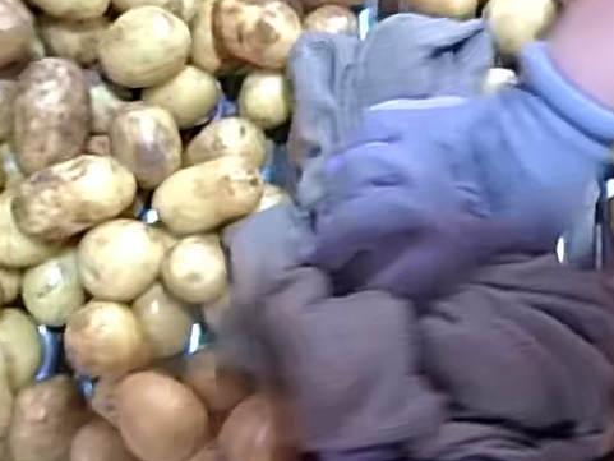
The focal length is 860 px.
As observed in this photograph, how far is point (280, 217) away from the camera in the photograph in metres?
0.436

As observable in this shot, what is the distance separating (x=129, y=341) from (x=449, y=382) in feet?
0.513

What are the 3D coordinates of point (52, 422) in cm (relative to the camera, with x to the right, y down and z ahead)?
(-12.4, 9.5, 44.3)

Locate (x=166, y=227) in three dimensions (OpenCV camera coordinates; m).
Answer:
(-0.069, -0.001, 0.446)

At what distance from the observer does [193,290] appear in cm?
41.8

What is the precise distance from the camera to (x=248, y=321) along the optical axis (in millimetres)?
410

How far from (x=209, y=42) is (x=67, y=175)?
10.5 centimetres

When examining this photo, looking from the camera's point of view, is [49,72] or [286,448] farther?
[49,72]

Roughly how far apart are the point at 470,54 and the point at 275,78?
104mm

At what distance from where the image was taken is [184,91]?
1.520ft

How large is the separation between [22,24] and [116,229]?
0.105 m

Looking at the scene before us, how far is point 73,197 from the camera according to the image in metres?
0.426

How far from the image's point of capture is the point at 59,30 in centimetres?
45.6

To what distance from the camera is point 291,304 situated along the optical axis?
0.378 meters

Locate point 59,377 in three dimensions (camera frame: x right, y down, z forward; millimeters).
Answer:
(-125, 76, 460)

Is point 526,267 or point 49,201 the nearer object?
point 526,267

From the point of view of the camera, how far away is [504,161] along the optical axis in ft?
1.220

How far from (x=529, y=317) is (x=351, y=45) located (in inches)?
6.57

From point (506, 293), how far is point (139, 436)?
17.8 cm

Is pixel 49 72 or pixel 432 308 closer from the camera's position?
pixel 432 308

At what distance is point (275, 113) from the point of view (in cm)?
46.5
